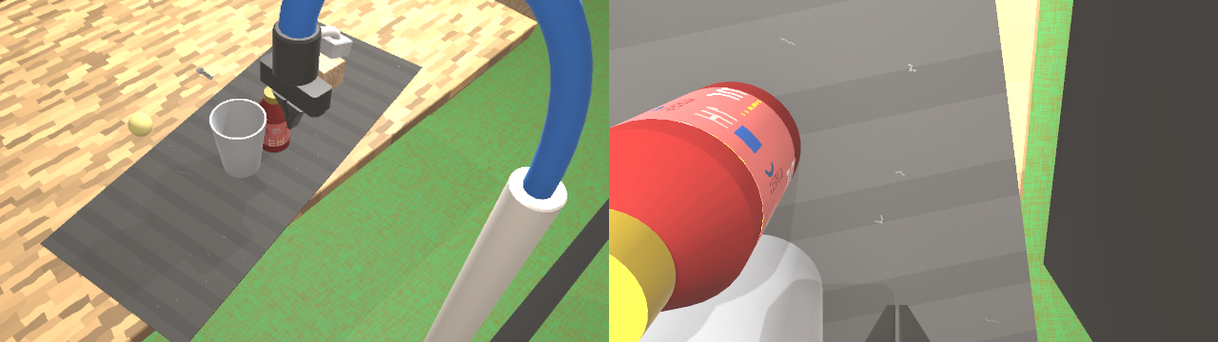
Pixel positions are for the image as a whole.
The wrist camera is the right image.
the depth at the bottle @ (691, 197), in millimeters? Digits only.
108

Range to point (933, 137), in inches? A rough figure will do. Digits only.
8

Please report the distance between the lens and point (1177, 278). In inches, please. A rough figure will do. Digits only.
24

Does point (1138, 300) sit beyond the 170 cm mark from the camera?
No.

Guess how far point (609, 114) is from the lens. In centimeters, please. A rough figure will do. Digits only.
19

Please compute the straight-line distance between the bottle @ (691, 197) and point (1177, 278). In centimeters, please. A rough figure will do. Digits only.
67

